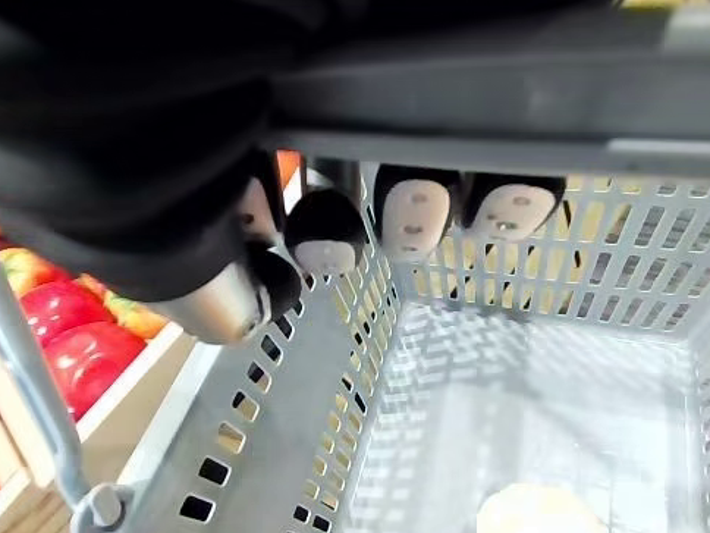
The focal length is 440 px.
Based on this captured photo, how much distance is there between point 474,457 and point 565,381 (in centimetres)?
8.6

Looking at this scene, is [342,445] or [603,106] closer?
[603,106]

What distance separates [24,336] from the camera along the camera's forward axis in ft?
0.31

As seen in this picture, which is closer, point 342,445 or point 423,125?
point 423,125

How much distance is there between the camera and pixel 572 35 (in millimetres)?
51

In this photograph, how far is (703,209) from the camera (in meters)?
0.25

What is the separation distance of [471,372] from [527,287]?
0.08 meters

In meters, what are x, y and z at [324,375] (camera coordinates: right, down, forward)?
(-0.018, 0.064, 0.257)

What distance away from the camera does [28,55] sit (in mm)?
40

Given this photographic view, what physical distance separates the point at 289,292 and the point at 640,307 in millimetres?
298

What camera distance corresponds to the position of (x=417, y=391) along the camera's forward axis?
1.117 feet

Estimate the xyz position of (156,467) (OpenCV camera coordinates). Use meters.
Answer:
(-0.066, 0.067, 0.142)

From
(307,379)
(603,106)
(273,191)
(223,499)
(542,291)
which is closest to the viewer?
(603,106)

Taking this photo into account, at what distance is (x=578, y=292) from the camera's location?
32.6cm

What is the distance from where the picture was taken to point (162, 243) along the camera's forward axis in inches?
2.53

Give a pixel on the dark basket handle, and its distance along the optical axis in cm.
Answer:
[572,59], 5.1 cm

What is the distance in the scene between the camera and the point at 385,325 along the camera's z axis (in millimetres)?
351

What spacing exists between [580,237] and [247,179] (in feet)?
0.89
